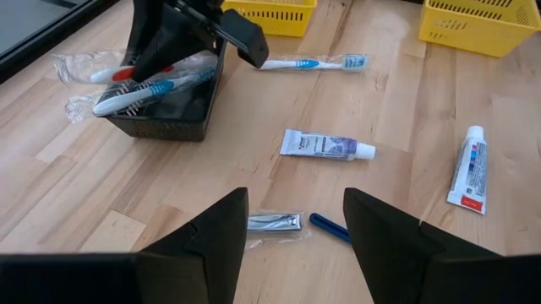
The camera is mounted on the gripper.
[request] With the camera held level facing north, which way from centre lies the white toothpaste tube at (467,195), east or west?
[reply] east
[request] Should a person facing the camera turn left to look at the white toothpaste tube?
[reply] yes
